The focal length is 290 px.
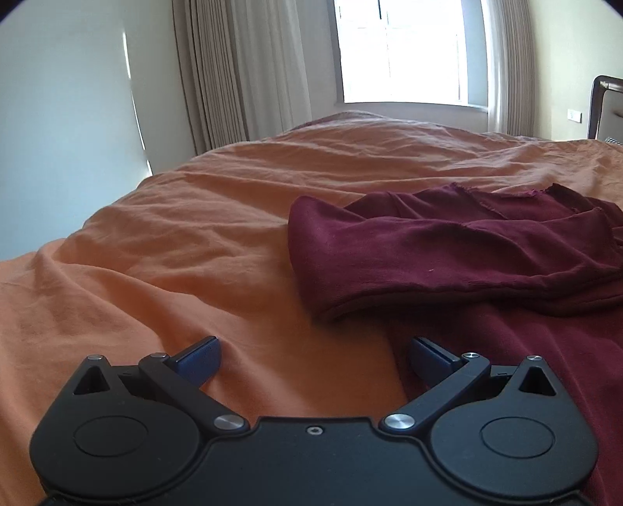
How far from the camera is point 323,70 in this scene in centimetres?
208.2

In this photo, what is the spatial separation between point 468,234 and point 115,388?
23.4 centimetres

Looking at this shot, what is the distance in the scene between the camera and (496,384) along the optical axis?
82 millimetres

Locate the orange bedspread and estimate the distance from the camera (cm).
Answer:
[195, 241], 24.1 cm

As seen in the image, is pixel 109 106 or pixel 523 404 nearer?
pixel 523 404

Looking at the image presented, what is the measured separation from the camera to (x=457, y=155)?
0.44m

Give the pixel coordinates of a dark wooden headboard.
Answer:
(603,105)

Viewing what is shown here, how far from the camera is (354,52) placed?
2.43 meters

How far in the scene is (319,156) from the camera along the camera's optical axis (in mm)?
431

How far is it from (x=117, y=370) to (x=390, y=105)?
2722 millimetres

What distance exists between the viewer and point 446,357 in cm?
10.5

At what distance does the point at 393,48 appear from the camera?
2369 millimetres

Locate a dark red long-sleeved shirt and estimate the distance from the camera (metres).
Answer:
[487,248], 0.194 metres

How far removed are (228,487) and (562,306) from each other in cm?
22.7

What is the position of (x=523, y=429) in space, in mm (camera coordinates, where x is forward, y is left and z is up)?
(47, -49, -38)

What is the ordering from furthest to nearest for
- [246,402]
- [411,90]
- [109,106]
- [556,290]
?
[411,90] > [109,106] > [556,290] > [246,402]

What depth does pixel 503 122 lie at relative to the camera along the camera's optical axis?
76.77 inches

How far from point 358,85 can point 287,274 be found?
117.81 inches

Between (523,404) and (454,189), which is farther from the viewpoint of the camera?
(454,189)

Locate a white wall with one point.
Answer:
(70, 116)

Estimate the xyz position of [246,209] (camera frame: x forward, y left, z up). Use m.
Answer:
(0.300, 0.073, 0.062)
